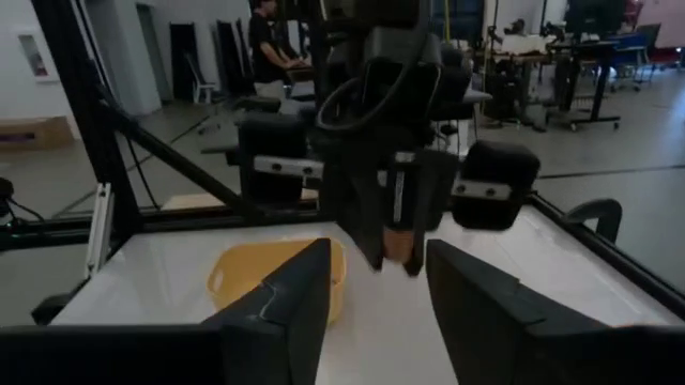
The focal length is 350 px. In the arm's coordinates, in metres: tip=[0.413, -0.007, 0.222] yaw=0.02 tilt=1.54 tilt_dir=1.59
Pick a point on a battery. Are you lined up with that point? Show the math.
Battery: at (399, 219)
Spot straight below the gripper: below the picture
Offset right in the picture ≈ 0.013 m
Offset up in the picture ≈ 0.042 m
Picture right, in the arm's axes = (cos(yaw), sin(yaw)) = (cos(0.02), sin(0.02)) = (1.000, 0.020)
Picture up, in the arm's axes = (-sin(yaw), cos(yaw)) = (-0.020, 1.000)
Move = offset right × picture right + offset up × picture up = 0.013 × (1.000, 0.020) + 0.042 × (-0.020, 1.000) = (0.012, 0.042) m
Goal = tip + move = (0.413, -0.007) + (0.012, 0.042) = (0.425, 0.035) m
Distance to move = √(0.012² + 0.042²) = 0.044 m
Lined up (within 0.02 m)? 0.044 ≥ 0.02, so no
